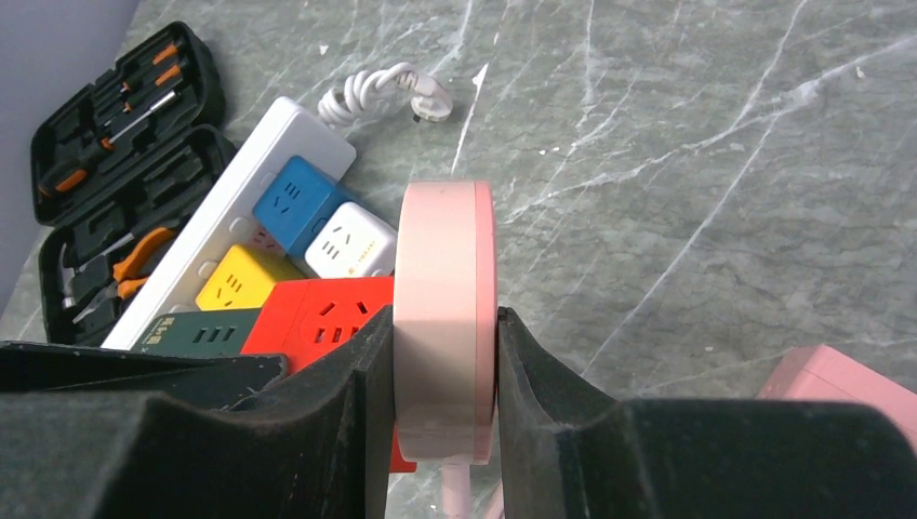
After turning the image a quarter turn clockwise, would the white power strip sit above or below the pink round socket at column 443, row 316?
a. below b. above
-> b. above
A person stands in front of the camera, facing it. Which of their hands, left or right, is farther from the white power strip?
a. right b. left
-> b. left
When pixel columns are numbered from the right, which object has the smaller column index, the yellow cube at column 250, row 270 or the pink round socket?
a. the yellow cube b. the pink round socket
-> b. the pink round socket
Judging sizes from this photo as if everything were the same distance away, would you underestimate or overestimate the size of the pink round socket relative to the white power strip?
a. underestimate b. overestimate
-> b. overestimate
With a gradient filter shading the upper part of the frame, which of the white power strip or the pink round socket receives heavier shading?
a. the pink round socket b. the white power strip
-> b. the white power strip
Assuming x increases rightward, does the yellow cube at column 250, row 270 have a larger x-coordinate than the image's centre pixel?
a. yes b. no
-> b. no
